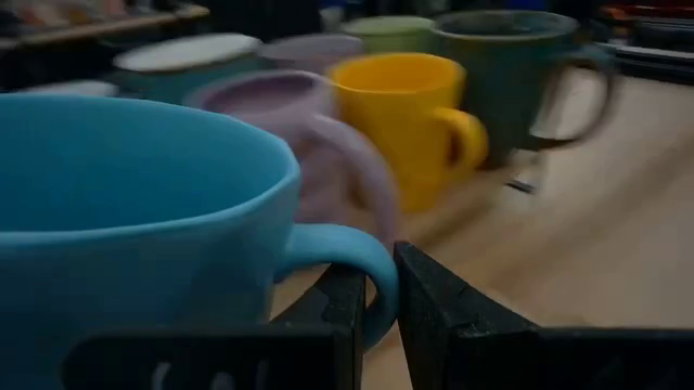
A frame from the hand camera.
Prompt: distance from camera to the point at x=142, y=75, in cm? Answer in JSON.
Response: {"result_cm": 22.5}

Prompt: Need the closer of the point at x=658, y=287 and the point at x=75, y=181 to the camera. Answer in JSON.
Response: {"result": "point at x=75, y=181"}

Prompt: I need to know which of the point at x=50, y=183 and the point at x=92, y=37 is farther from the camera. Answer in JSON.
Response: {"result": "point at x=92, y=37"}

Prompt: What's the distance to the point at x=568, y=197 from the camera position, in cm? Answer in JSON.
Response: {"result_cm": 33.7}

